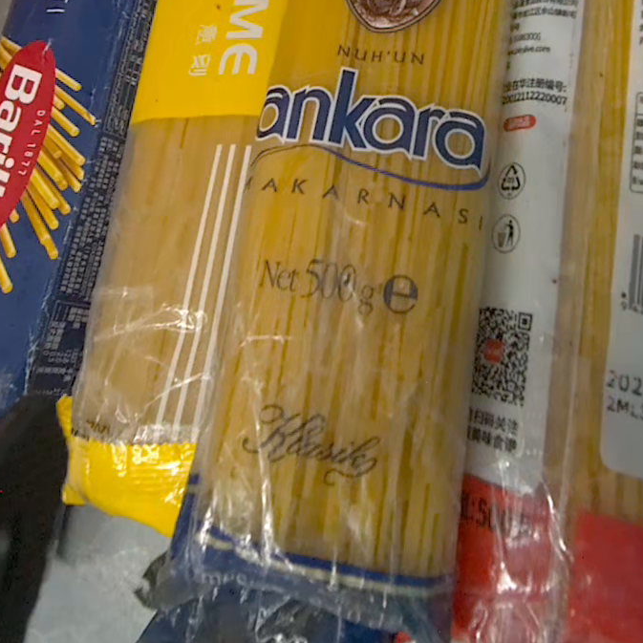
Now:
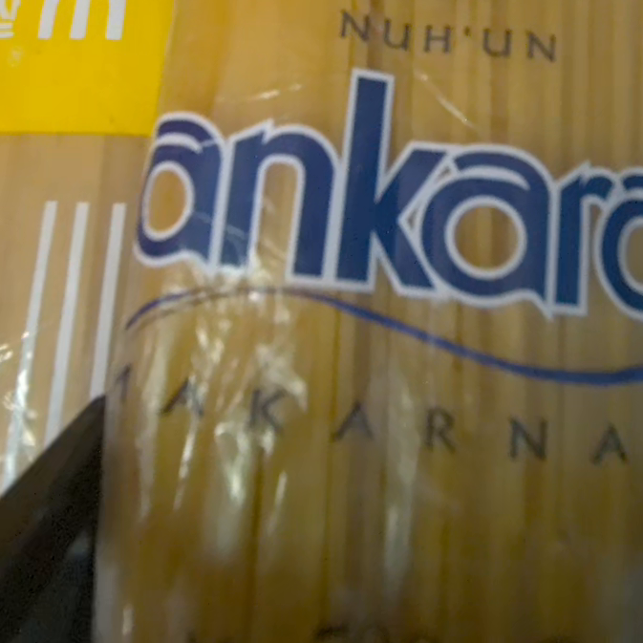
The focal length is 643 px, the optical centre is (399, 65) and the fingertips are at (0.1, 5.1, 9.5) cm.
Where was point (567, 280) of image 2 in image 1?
[419, 146]
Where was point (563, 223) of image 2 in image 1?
[419, 125]
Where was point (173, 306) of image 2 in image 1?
[268, 153]
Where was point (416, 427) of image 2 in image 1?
[355, 194]
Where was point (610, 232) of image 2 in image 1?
[440, 131]
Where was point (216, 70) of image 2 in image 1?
[290, 69]
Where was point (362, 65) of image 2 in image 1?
[346, 65]
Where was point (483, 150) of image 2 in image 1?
[390, 97]
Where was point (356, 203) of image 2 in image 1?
[338, 116]
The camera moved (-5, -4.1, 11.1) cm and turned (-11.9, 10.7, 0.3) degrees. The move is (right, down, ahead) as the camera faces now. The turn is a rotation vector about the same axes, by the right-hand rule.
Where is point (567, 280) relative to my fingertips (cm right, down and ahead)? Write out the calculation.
Same point in image 1: (419, 146)
Lens distortion: small
Without the rotation = (419, 146) rotated by (11.9, -10.7, -0.3) degrees = (298, 12)
Parallax in x = 298 − 567 = -269 px
Pixels from centre = 298 − 399 = -101 px
Depth = (focal length × move right − pixels from centre × move ahead) / parallax = (643 × (-5) − (-101) × 11.1) / (-269) = (-3215 − (-1121.1)) / (-269) = -2093.9 / (-269) = 7.8 cm
Right of the camera ≈ 2.0 cm
Down from the camera ≈ 2.4 cm
From the fingertips = (right, down, depth) − fingertips = (2.0, 2.4, 7.8) − (0.1, 5.1, 9.5) = (1.9, -2.7, -1.7) cm
If I closed now, would that point be between the fingertips? no
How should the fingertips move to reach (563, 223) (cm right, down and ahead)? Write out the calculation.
Same point in image 1: (419, 125)
Lens distortion: small
Without the rotation = (419, 125) rotated by (11.9, -10.7, -0.3) degrees = (298, -9)
Parallax in x = 298 − 563 = -265 px
Pixels from centre = 298 − 399 = -101 px
Depth = (focal length × move right − pixels from centre × move ahead) / parallax = (643 × (-5) − (-101) × 11.1) / (-265) = (-3215 − (-1121.1)) / (-265) = -2093.9 / (-265) = 7.9 cm
Right of the camera = (x − centre x) × depth / focal length = (563 − 399) × 7.9 / 643 = 2.0 cm
Down from the camera = (y − centre y) × depth / focal length = (223 − 65) × 7.9 / 643 = 1.9 cm
From the fingertips = (right, down, depth) − fingertips = (2.0, 1.9, 7.9) − (0.1, 5.1, 9.5) = (1.9, -3.2, -1.6) cm
If I closed now, would that point be between the fingertips? no
